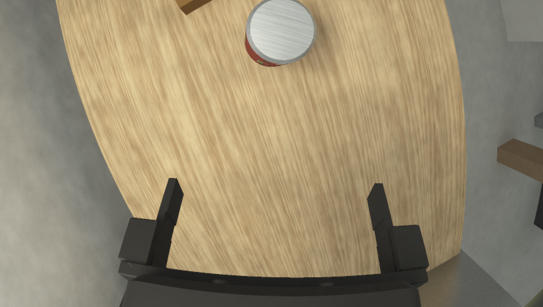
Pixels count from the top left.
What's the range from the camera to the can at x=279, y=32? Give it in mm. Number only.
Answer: 251
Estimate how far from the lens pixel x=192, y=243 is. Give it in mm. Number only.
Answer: 435
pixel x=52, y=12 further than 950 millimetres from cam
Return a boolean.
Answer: false
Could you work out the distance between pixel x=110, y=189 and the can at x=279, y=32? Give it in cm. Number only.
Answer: 49.1
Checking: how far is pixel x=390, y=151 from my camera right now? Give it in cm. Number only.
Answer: 42.6
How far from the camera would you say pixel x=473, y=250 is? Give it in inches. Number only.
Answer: 61.9
